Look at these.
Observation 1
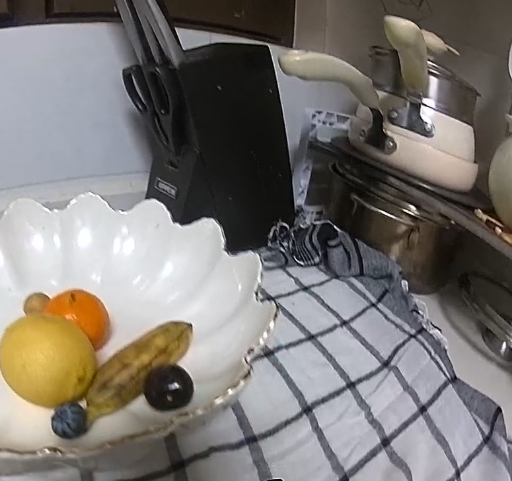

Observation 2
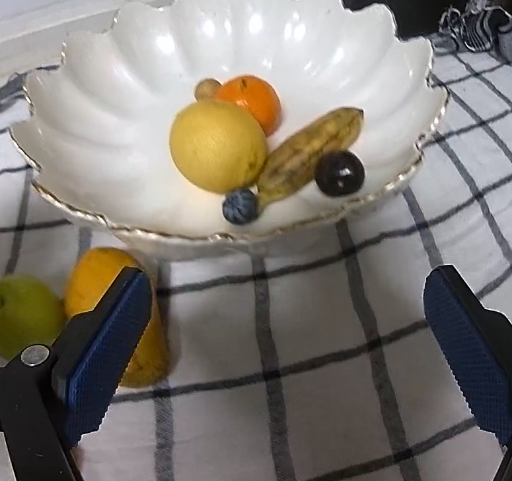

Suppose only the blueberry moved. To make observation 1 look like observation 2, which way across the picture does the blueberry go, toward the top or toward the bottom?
toward the top

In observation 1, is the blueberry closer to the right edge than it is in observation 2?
no

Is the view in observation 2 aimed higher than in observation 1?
no

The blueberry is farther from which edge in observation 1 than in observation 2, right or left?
right

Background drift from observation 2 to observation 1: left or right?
left

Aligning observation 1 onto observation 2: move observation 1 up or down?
up

